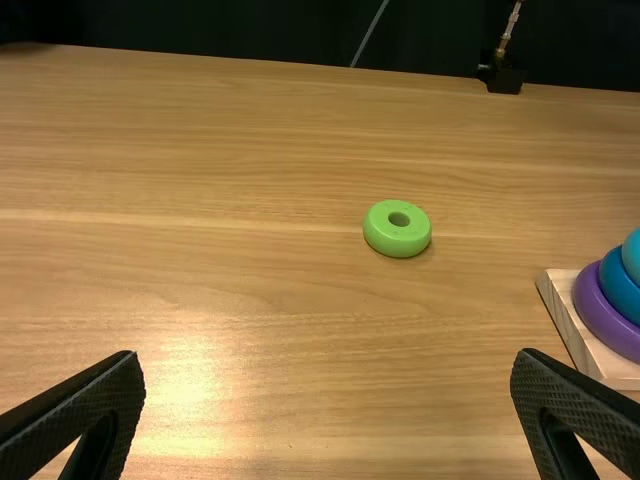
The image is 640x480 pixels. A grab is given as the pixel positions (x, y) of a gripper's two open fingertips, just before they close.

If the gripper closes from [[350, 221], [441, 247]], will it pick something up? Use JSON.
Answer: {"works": true}

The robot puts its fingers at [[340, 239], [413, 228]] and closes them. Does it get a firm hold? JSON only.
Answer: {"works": false, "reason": "finger_hits_object"}

